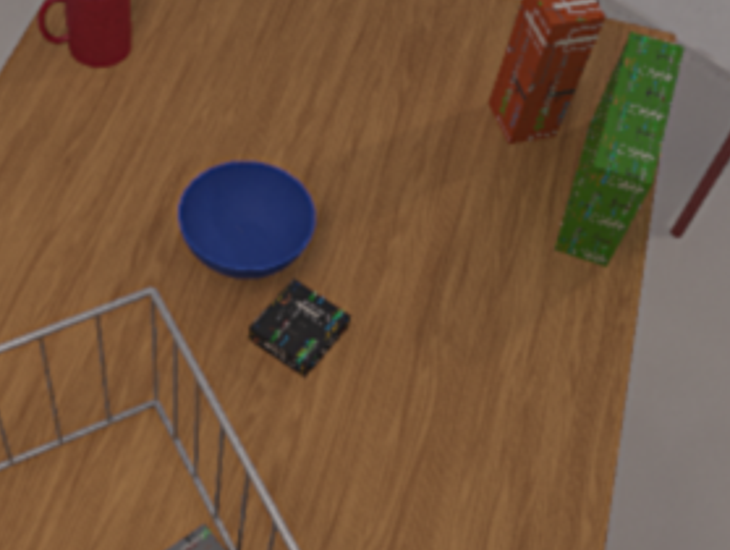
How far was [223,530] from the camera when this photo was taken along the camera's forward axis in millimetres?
1070

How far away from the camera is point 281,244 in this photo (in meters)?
1.275

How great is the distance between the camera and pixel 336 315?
120.5cm

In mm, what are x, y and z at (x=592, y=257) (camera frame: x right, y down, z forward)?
(255, -19, 1321)

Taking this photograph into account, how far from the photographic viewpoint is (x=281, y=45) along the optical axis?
1.467m

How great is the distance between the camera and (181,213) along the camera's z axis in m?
1.224

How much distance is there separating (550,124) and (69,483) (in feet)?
2.378

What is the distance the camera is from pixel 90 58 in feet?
4.560

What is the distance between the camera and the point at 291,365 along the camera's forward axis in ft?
3.884

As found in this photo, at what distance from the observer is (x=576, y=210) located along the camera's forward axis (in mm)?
1268

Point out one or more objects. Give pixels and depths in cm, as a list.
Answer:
- bowl (247, 218): 129.1 cm
- box (545, 58): 130.1 cm
- mug (92, 19): 133.6 cm

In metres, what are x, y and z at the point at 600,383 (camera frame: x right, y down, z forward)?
(0.247, 0.116, 1.236)

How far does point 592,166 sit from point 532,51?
0.580ft
